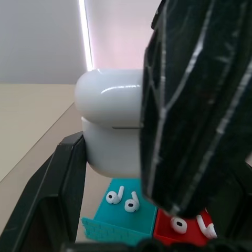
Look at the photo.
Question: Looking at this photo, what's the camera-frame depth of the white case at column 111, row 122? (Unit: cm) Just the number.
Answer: 7.4

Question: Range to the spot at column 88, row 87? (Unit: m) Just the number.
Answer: 0.074

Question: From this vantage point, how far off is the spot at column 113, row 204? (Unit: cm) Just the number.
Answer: 26.6

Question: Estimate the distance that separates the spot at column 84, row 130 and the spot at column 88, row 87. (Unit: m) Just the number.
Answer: 0.021

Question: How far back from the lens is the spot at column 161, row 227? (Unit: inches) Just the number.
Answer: 9.1

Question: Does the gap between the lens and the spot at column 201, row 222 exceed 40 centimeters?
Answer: no

